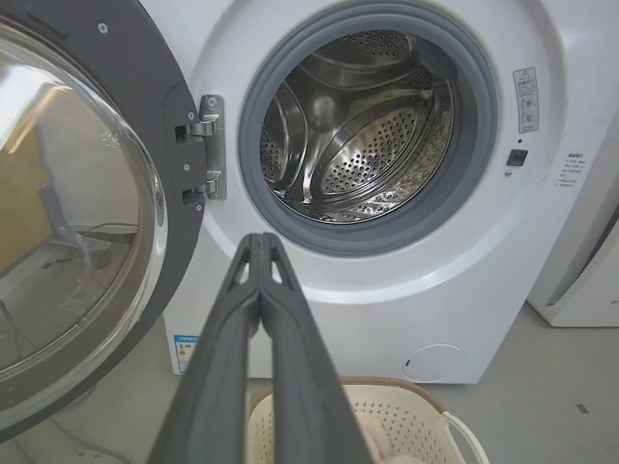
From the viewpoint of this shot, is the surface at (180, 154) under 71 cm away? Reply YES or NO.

YES

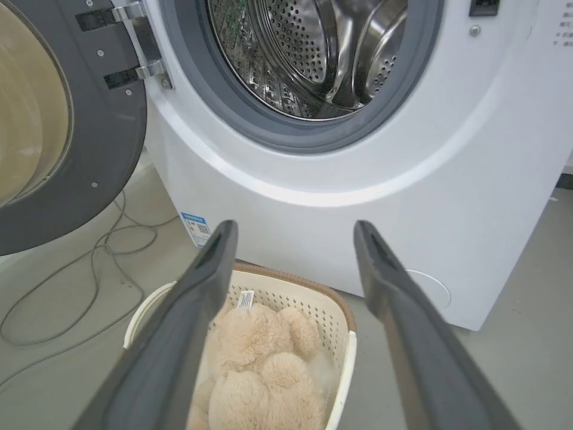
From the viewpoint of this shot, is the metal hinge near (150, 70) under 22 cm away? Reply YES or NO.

NO

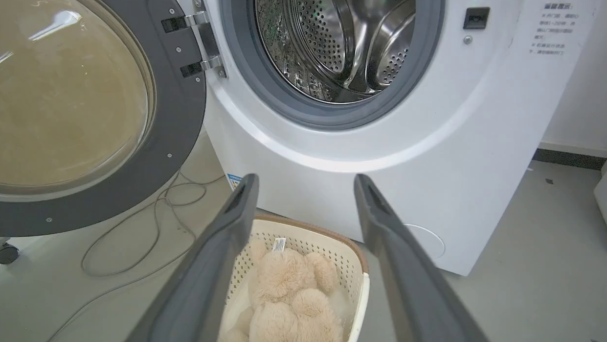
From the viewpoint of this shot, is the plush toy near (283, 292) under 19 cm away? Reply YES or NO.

NO

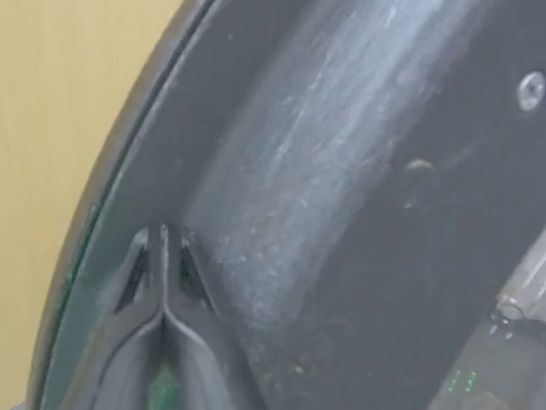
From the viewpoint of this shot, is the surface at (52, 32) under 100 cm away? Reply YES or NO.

YES

